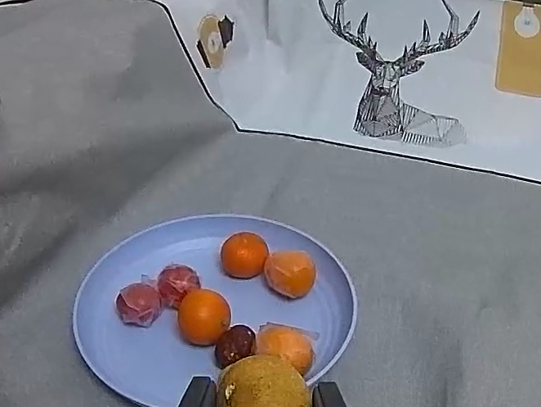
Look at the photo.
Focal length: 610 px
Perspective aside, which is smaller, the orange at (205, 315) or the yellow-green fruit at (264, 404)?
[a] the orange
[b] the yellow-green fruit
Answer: b
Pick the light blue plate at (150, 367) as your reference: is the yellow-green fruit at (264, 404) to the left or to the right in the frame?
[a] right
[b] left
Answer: a
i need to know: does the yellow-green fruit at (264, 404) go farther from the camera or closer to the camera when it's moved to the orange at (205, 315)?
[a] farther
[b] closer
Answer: a
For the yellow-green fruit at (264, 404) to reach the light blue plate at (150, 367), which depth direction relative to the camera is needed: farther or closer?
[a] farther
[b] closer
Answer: a
